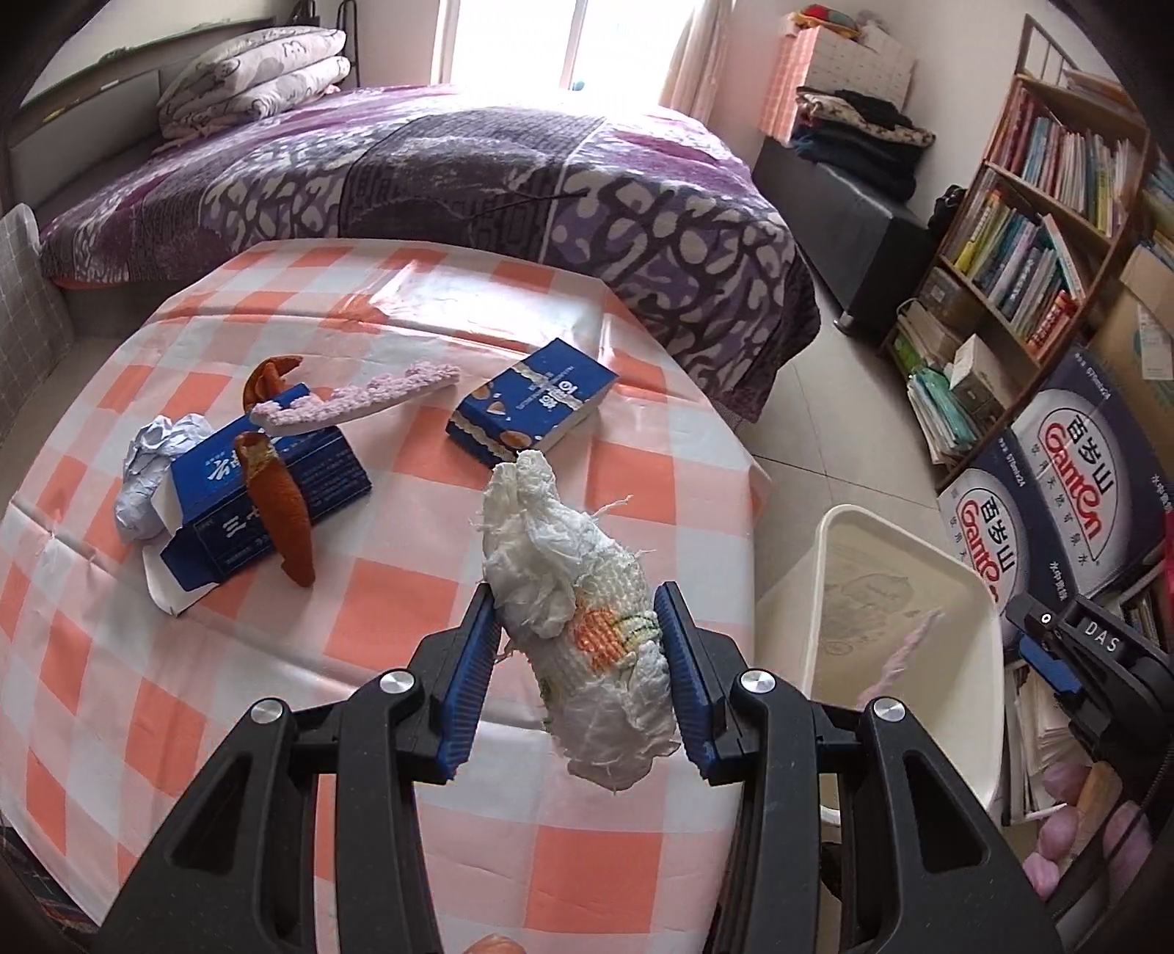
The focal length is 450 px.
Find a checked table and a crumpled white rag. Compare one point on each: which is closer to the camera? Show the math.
Checked table: pixel (412, 601), depth: about 20.6 cm
Crumpled white rag: pixel (579, 609), depth: about 10.1 cm
Compare the depths: 10.1 < 20.6
Closer to the camera: crumpled white rag
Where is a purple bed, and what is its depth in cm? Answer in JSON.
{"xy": [439, 169], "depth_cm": 39.3}
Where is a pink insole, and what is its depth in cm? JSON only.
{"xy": [352, 400], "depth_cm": 22.5}
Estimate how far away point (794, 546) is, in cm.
59.2
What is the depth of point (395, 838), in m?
0.04
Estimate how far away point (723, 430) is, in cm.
32.3
